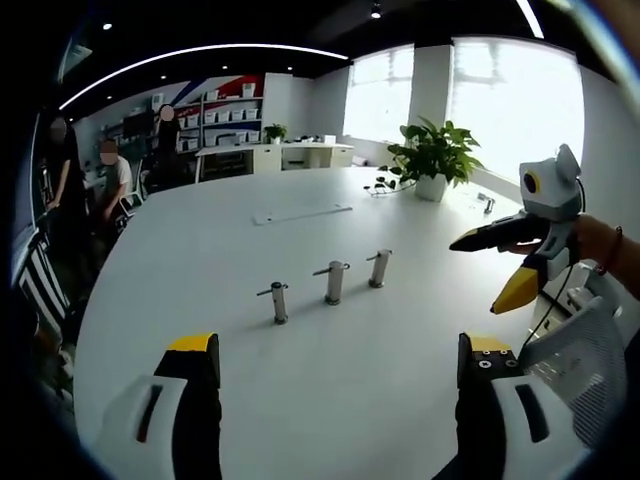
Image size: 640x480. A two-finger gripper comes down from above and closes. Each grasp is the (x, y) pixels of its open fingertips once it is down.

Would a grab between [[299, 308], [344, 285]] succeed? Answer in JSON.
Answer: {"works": false, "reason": "finger_hits_object"}

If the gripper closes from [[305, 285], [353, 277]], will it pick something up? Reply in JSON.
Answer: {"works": true}

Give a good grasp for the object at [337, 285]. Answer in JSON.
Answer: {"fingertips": [[298, 287], [360, 278]]}

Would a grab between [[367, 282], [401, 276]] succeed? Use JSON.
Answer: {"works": false, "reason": "misses"}

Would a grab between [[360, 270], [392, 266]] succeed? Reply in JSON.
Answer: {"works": true}

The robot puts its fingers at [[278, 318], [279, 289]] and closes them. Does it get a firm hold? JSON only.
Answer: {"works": true}

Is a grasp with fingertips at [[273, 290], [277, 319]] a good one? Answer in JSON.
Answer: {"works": true}

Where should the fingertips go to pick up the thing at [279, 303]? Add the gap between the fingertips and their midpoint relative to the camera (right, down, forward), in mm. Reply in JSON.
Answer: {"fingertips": [[253, 297], [300, 309]], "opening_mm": 64, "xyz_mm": [-71, 74, 248]}

